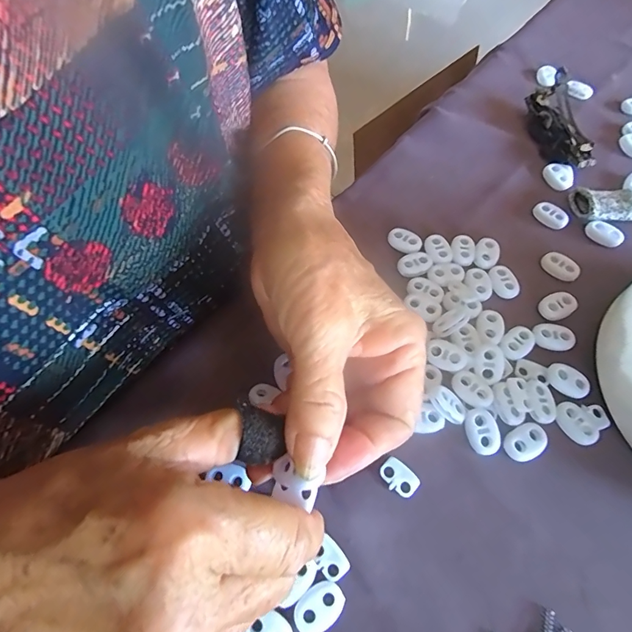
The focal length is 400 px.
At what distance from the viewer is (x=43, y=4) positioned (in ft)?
0.408

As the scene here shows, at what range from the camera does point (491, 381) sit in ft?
0.702

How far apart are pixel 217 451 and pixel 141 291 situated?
91 mm

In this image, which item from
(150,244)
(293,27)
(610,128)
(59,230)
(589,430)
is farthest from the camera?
(610,128)

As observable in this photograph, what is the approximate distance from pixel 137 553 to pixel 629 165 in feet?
1.254

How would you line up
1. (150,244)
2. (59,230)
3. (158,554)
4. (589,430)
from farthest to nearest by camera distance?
(589,430) → (150,244) → (59,230) → (158,554)

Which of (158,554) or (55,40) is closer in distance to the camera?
(158,554)

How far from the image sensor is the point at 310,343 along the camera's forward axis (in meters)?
0.148

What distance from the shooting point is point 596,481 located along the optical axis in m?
0.195

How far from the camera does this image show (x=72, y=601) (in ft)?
0.356

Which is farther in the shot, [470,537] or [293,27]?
[293,27]

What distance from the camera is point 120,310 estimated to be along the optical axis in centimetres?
19.6

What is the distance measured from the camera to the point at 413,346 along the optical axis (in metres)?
0.169

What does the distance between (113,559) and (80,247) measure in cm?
11.3

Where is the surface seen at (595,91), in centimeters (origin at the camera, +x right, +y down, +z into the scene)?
(23.0, -18.4, 32.9)

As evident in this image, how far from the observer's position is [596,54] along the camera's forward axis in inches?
14.35

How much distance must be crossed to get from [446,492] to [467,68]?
0.815 metres

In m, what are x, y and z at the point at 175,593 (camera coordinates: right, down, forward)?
(-0.037, 0.073, 0.105)

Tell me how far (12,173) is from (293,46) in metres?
0.176

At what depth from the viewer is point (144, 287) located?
0.193m

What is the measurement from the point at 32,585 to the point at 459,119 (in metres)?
0.365

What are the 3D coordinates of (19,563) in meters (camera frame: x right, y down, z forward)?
(-0.083, 0.069, 0.111)

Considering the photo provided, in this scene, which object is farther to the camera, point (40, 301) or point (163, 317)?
point (163, 317)
